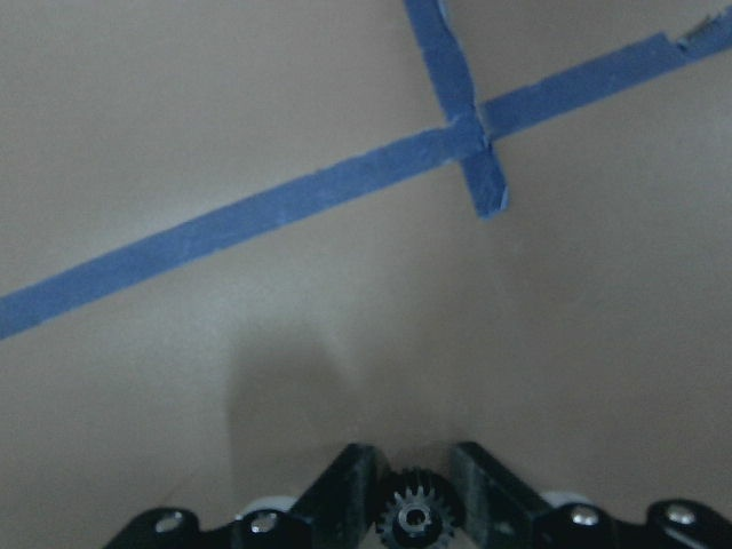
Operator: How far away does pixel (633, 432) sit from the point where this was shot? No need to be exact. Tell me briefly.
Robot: 6 in, roughly.
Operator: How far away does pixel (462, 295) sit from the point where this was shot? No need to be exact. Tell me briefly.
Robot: 6 in, roughly.
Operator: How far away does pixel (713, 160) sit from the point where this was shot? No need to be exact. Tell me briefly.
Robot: 5 in, roughly.
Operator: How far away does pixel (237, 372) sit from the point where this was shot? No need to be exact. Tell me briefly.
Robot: 6 in, roughly.
